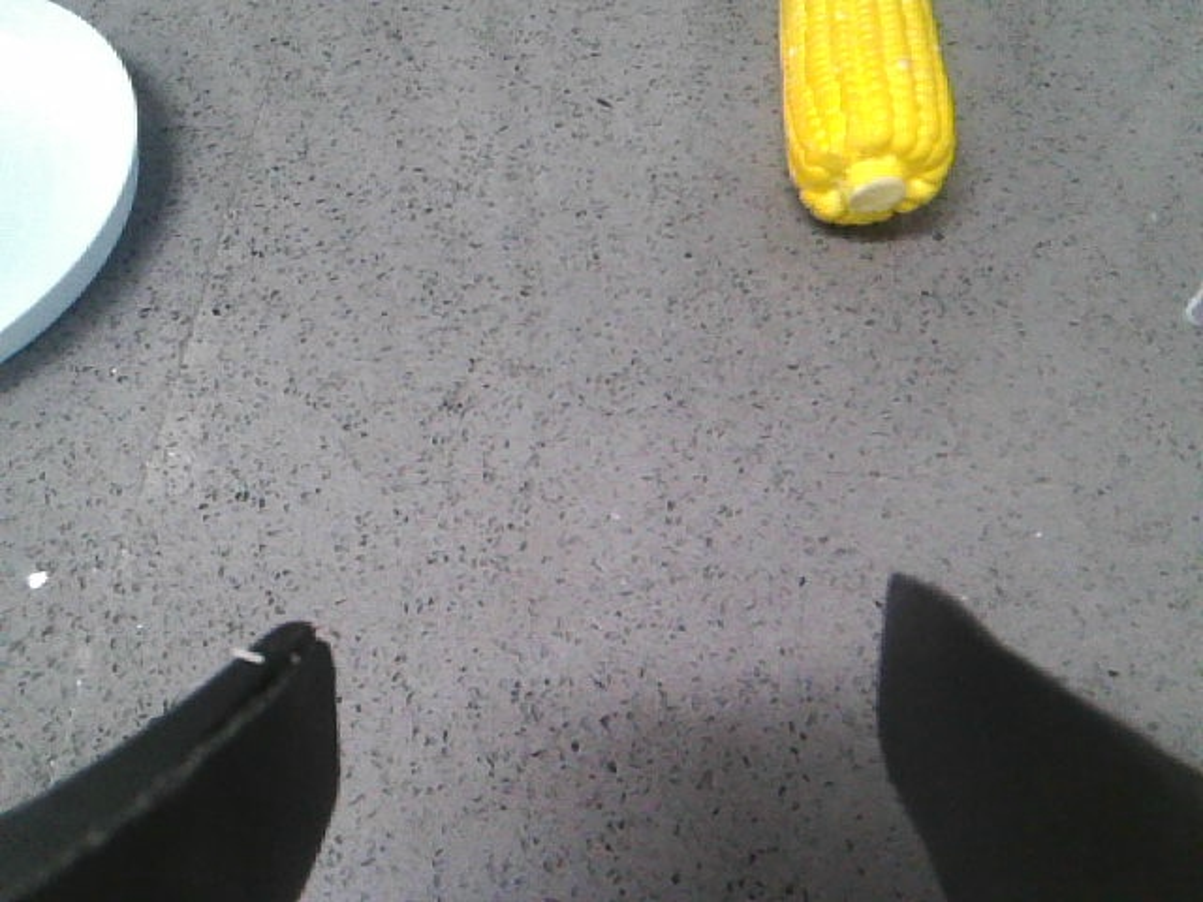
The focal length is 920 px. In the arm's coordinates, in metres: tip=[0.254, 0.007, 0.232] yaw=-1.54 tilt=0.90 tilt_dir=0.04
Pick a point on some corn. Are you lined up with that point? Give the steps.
Corn: at (871, 136)
Spot straight below the gripper: (630, 826)
Offset right in the picture ≈ 0.077 m
Offset up in the picture ≈ 0.180 m
Picture right, in the arm's axes = (cos(yaw), sin(yaw)) = (cos(-1.54), sin(-1.54)) = (0.031, -1.000)
Picture up, in the arm's axes = (-sin(yaw), cos(yaw)) = (1.000, 0.031)
Move = offset right * picture right + offset up * picture up = 0.077 * (0.031, -1.000) + 0.180 * (1.000, 0.031) = (0.182, -0.071) m
Goal = tip + move = (0.254, 0.007) + (0.182, -0.071) = (0.436, -0.064) m
Distance to move = sqrt(0.182^2 + (-0.071)^2) = 0.195 m
Lined up (within 0.02 m)? 0.195 >= 0.02, so no
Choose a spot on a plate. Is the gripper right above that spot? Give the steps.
Plate: at (68, 108)
Spot straight below the gripper: (630, 826)
Offset right in the picture ≈ -0.190 m
Offset up in the picture ≈ 0.234 m
Picture right, in the arm's axes = (cos(yaw), sin(yaw)) = (cos(-1.54), sin(-1.54)) = (0.031, -1.000)
Picture up, in the arm's axes = (-sin(yaw), cos(yaw)) = (1.000, 0.031)
Move = offset right * picture right + offset up * picture up = -0.190 * (0.031, -1.000) + 0.234 * (1.000, 0.031) = (0.228, 0.197) m
Goal = tip + move = (0.254, 0.007) + (0.228, 0.197) = (0.482, 0.204) m
Distance to move = sqrt(0.228^2 + 0.197^2) = 0.301 m
Lined up (within 0.02 m)? 0.301 >= 0.02, so no
